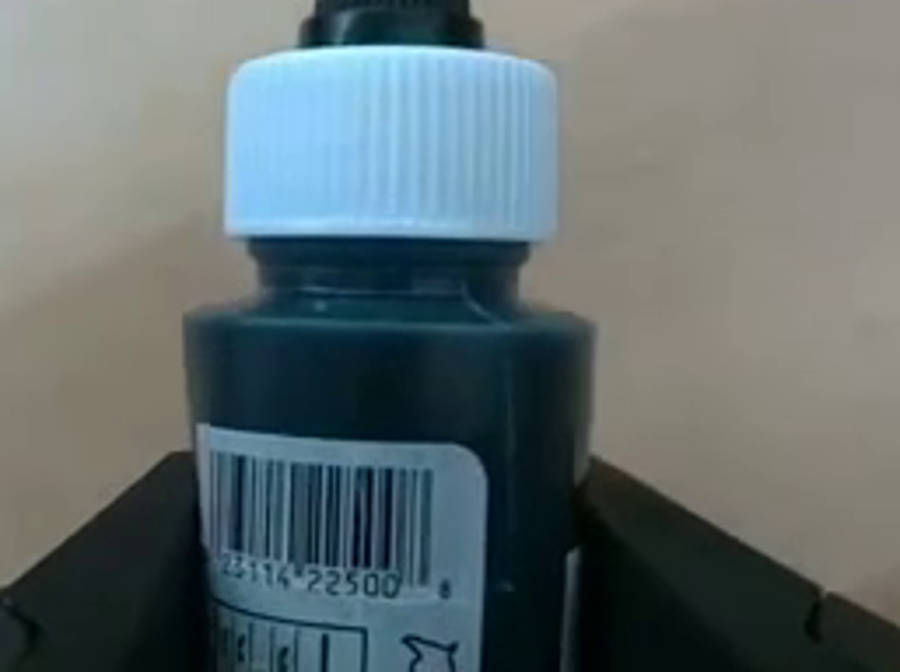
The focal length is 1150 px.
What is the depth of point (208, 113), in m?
0.18
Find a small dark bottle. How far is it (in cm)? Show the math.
Location: (390, 390)
Edge pixels: (187, 357), (590, 357)
Size in pixels = 590 − 187 = 403 px
Physical size ≈ 3.0 cm
Distance from the camera = focal length × physical size / size in pixels = 1150 × 3.0 / 403 = 8.6 cm
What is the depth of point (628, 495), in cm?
9.5
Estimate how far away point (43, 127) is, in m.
0.18
